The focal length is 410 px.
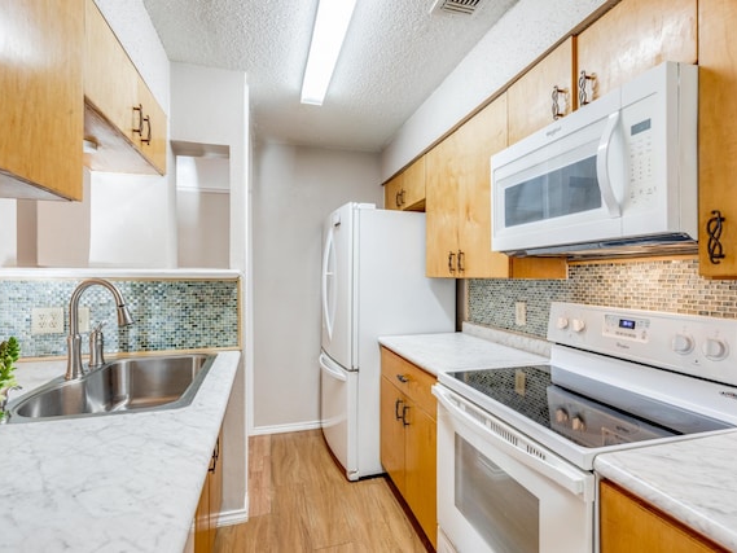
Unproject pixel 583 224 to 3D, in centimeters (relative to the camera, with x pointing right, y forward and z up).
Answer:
(64, 119, 15)

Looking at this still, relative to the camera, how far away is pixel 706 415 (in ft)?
3.58

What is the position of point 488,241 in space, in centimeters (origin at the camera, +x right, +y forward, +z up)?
(56, 188, 16)

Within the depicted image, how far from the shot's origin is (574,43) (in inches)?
54.1

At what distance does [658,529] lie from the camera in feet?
2.42

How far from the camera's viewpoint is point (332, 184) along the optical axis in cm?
350

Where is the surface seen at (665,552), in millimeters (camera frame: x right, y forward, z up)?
(542, 730, -504)

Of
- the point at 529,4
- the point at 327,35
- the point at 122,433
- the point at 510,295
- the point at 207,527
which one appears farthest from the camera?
the point at 510,295

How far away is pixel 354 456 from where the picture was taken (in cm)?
255

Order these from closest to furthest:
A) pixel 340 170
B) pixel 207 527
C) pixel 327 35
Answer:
pixel 207 527 → pixel 327 35 → pixel 340 170

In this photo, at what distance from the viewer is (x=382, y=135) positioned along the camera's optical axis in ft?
10.5

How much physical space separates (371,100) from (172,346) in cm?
183

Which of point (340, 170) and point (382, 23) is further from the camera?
point (340, 170)

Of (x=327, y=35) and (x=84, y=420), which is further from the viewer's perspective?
(x=327, y=35)

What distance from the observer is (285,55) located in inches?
82.6

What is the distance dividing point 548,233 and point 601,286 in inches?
18.6

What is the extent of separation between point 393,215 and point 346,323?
74cm

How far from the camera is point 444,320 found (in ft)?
8.85

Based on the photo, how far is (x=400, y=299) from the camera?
2.61m

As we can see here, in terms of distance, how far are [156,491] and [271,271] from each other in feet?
8.75

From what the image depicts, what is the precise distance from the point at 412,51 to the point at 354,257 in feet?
3.79

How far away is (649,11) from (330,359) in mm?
2476

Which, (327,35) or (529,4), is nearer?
(529,4)
